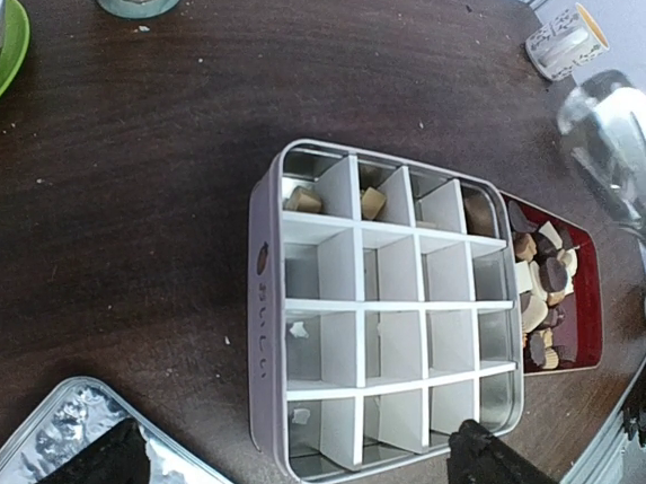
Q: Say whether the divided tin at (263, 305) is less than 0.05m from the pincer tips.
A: no
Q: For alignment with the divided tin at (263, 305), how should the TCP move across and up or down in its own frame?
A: left 0.019m and down 0.022m
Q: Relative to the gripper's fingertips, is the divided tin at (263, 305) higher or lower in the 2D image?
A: higher
